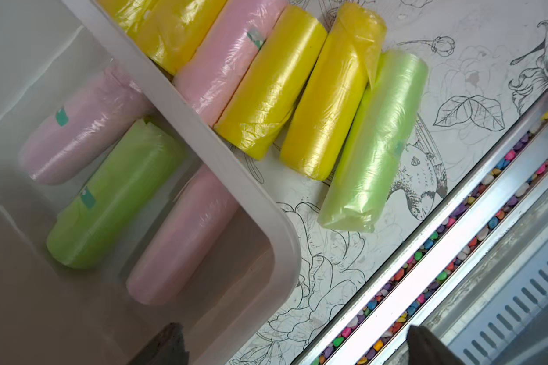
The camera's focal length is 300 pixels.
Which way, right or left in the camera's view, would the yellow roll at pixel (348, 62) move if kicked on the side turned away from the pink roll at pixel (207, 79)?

left

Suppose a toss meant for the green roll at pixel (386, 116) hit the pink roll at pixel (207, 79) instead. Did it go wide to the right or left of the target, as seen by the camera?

left

